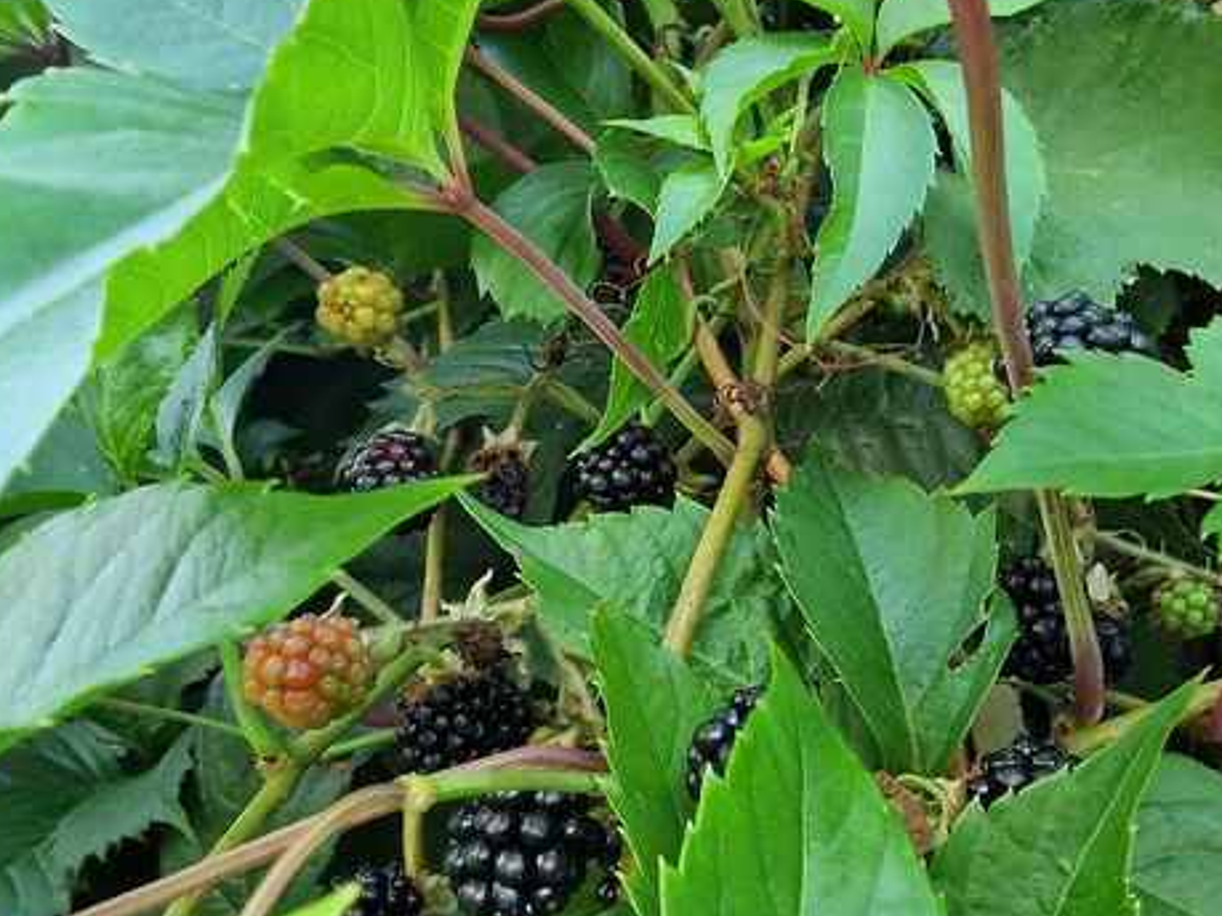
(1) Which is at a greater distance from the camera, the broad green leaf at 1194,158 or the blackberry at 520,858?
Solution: the broad green leaf
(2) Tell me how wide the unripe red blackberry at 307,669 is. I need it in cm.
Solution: 1.8 cm
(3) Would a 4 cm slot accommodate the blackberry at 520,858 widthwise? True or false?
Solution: true
